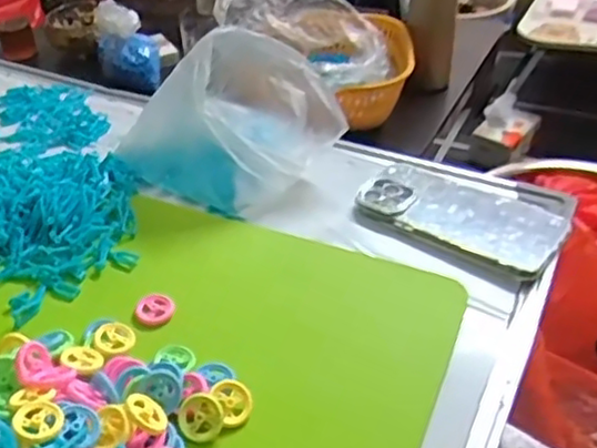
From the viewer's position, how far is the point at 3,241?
1.861 ft

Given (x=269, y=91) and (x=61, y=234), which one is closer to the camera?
(x=61, y=234)

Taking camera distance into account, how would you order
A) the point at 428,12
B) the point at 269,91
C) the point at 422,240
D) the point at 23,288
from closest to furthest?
the point at 23,288, the point at 422,240, the point at 269,91, the point at 428,12

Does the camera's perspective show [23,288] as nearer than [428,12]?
Yes

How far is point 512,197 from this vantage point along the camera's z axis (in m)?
0.636

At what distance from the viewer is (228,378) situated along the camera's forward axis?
0.477 meters

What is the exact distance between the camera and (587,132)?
1.569 meters

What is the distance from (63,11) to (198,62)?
59.5cm

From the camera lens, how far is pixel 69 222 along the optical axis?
0.579 meters

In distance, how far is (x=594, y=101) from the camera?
5.364 feet

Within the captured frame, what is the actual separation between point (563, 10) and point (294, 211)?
1.105m

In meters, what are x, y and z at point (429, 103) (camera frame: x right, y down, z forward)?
(0.180, -0.170, 1.017)

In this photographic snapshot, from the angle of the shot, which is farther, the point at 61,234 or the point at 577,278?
the point at 577,278

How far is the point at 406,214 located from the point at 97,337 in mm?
279

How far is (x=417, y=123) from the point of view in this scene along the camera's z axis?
1.036m

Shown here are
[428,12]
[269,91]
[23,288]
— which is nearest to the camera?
[23,288]

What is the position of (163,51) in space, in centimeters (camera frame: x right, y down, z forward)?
(-20.7, -26.5, 105.3)

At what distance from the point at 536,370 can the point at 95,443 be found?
2.092 ft

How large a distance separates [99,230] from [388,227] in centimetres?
24.7

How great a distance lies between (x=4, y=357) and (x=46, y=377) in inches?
1.20

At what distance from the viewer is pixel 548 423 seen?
88.0 cm

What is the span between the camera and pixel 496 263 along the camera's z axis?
1.907 feet

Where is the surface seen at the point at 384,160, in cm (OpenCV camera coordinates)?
(7.9, -6.1, 68.7)
